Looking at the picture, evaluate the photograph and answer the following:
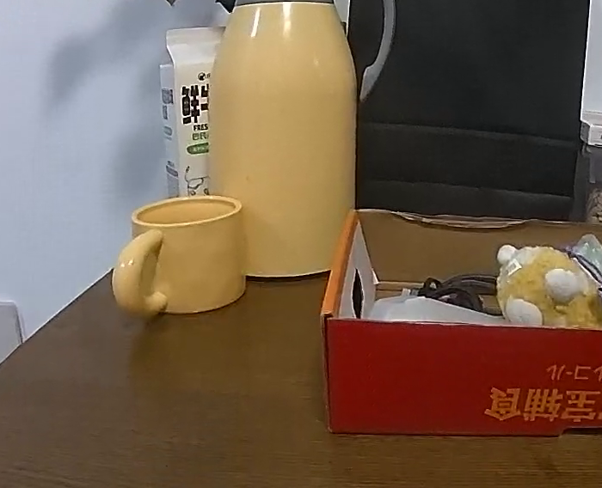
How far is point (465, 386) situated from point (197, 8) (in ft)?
2.156

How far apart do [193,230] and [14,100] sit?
57.5 centimetres

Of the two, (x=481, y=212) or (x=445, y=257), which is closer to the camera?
(x=445, y=257)

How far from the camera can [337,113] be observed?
1.877 feet

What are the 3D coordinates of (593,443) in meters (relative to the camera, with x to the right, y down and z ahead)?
(0.162, 0.110, 0.319)

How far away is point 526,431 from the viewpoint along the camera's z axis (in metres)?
0.329

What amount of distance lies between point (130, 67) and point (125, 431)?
24.18 inches

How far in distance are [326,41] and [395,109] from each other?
0.506ft

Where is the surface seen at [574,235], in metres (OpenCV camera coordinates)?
(0.230, -0.012, 0.511)

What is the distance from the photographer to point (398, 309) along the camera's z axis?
386 millimetres

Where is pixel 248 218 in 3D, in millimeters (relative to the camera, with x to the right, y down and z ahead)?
(-47, -23, 574)

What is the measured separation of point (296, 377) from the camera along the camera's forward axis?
41.3 centimetres

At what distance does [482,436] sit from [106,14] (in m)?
0.759

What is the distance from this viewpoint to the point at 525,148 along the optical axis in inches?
25.54

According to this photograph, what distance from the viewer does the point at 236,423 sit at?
1.198ft

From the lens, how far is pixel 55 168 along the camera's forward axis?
91.3cm

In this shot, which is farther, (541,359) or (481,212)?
(481,212)

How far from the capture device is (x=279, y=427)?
0.359m

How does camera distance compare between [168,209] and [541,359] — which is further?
[168,209]

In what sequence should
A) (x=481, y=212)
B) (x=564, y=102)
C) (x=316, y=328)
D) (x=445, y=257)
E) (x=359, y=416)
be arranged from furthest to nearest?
(x=481, y=212) → (x=564, y=102) → (x=445, y=257) → (x=316, y=328) → (x=359, y=416)

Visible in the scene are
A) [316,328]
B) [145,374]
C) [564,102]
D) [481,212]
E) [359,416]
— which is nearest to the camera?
[359,416]

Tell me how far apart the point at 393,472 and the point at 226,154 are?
348 millimetres

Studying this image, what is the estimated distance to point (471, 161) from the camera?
669 mm
